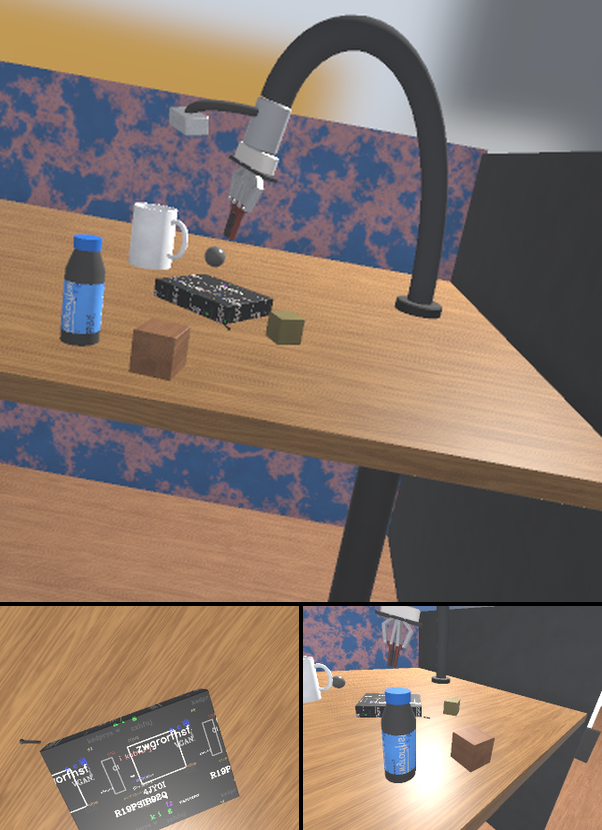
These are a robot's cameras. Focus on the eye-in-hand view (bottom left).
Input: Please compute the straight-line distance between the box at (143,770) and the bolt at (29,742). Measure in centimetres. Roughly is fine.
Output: Around 11 cm, point to point.
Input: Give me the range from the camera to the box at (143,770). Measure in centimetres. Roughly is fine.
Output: It's 24 cm away.
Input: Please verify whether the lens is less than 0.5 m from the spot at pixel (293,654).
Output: yes
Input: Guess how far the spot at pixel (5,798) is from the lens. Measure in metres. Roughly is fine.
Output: 0.26 m, roughly.
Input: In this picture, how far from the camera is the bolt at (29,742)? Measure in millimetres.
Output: I'd say 248 mm.
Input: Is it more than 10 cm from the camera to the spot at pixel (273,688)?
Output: yes
